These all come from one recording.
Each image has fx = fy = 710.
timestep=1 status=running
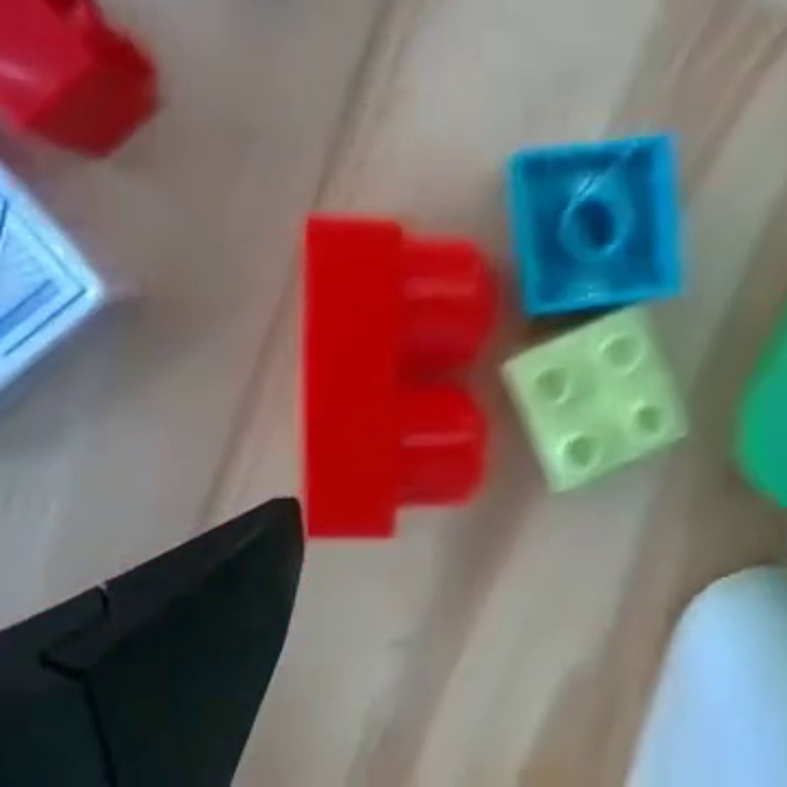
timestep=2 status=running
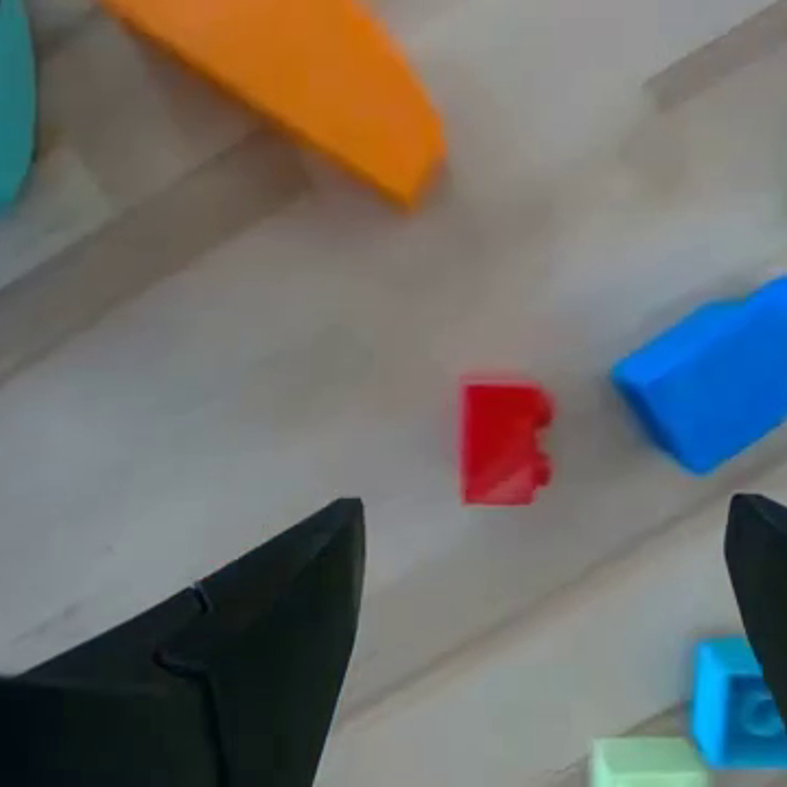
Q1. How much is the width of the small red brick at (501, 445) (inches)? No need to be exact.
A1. 1 inch

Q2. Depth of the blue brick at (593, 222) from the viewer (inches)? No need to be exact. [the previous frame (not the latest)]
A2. 6 inches

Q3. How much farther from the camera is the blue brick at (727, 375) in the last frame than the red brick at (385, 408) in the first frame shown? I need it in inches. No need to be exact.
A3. 2 inches

